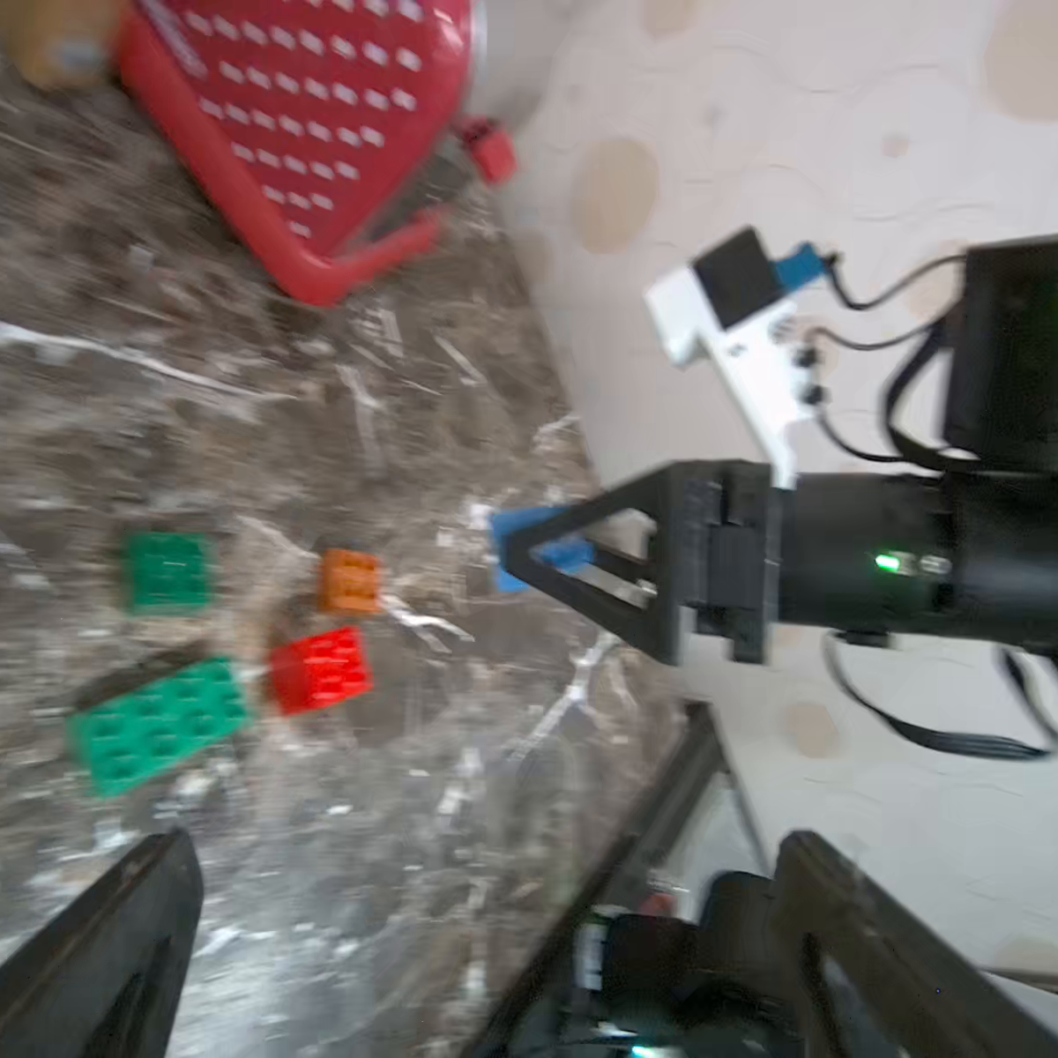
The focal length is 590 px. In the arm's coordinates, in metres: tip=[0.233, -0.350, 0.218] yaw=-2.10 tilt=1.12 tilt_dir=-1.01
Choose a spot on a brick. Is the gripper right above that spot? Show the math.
Brick: pixel (503, 528)
Spot straight below the gripper: (103, 852)
Offset right in the picture ≈ 0.085 m
Offset up in the picture ≈ 0.111 m
Picture right, in the arm's axes = (cos(yaw), sin(yaw)) = (cos(-2.10), sin(-2.10)) = (-0.505, -0.863)
Picture up, in the arm's axes = (-sin(yaw), cos(yaw)) = (0.863, -0.505)
Move = offset right × picture right + offset up × picture up = 0.085 × (-0.505, -0.863) + 0.111 × (0.863, -0.505) = (0.053, -0.129) m
Goal = tip + move = (0.233, -0.350) + (0.053, -0.129) = (0.286, -0.479) m
Distance to move = √(0.053² + (-0.129)²) = 0.139 m
Lined up (within 0.02 m)? 0.139 ≥ 0.02, so no
